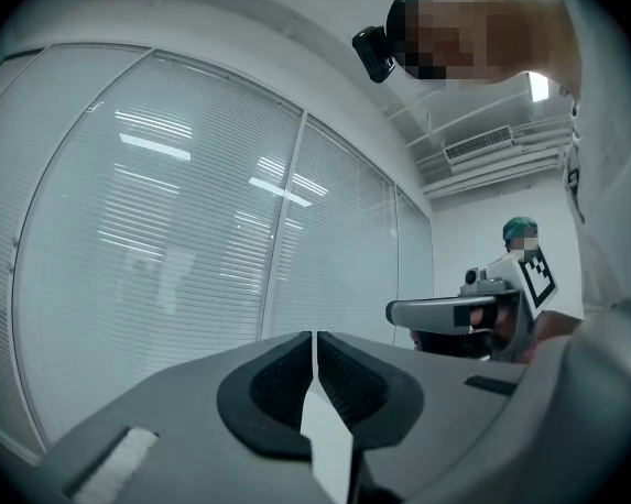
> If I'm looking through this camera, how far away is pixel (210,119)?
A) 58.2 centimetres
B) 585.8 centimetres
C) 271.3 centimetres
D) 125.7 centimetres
A) 58.2 centimetres
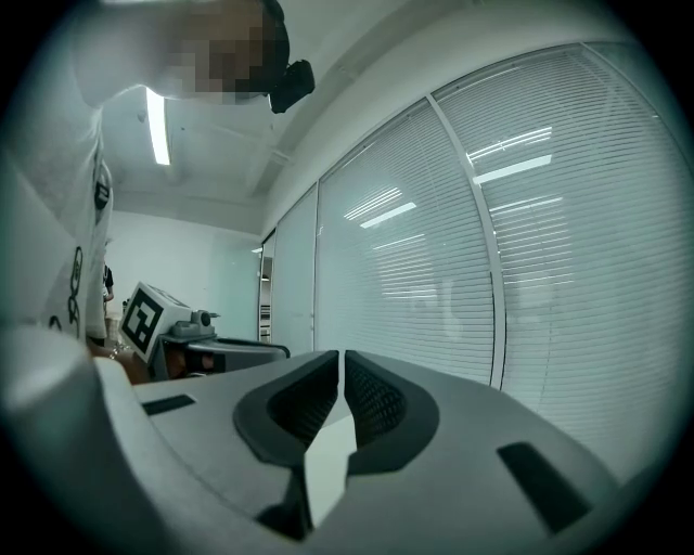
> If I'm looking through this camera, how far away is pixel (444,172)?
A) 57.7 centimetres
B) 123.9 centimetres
A) 57.7 centimetres
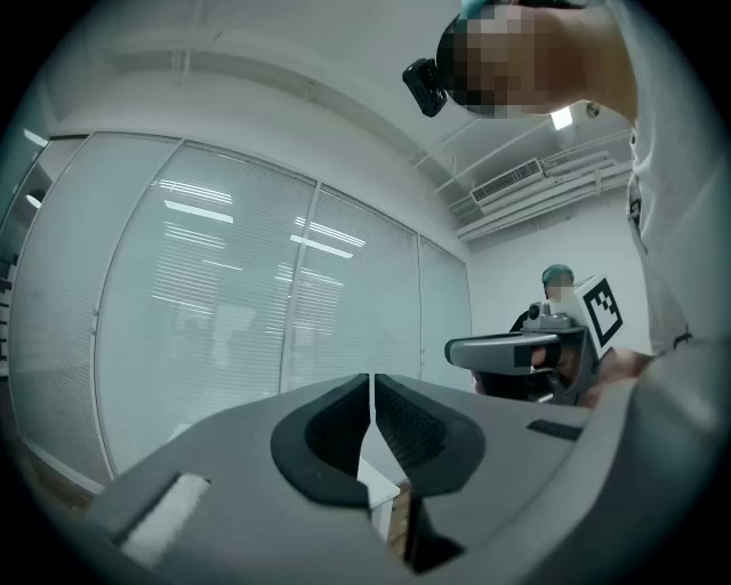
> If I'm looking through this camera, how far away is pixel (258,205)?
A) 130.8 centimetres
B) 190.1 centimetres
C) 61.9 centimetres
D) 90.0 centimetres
D) 90.0 centimetres
